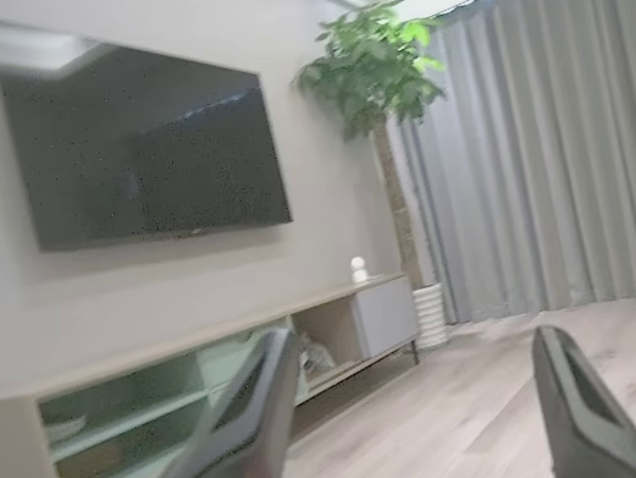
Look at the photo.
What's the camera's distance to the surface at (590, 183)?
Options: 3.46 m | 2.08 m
3.46 m
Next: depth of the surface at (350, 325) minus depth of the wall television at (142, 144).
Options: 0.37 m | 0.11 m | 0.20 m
0.37 m
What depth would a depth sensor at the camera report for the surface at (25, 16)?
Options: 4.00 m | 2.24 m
2.24 m
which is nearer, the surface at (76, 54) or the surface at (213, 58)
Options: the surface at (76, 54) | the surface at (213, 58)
the surface at (76, 54)
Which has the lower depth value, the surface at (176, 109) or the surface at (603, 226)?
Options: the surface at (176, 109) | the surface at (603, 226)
the surface at (176, 109)
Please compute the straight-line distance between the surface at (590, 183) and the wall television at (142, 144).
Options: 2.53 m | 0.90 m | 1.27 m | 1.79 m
2.53 m
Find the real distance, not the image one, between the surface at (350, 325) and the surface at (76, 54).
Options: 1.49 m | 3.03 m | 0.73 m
1.49 m
